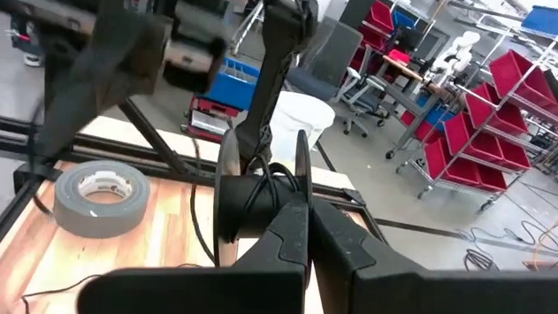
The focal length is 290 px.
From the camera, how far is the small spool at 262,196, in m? 0.12
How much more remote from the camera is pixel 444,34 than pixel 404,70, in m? 1.14
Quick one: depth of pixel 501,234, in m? 3.10
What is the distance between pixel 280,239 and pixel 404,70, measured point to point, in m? 4.12
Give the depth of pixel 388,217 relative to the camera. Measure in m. 2.45
